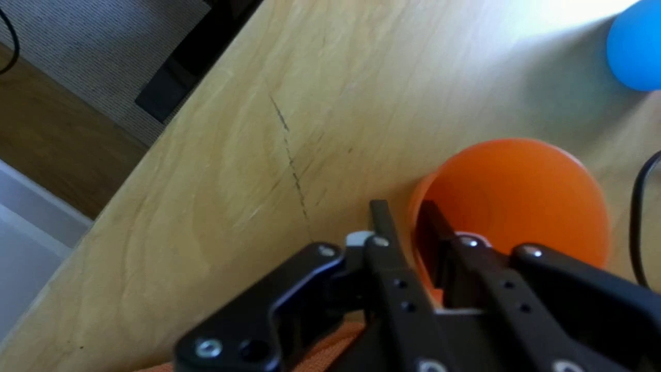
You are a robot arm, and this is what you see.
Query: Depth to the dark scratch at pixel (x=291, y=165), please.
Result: 21.8 cm
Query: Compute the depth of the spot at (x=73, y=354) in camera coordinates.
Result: 20.1 cm
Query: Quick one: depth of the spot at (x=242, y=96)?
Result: 21.3 cm
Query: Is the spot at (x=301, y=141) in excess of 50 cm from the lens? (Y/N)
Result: N
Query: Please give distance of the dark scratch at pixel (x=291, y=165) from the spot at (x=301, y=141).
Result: 1.5 cm
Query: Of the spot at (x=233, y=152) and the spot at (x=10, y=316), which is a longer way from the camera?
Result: the spot at (x=10, y=316)
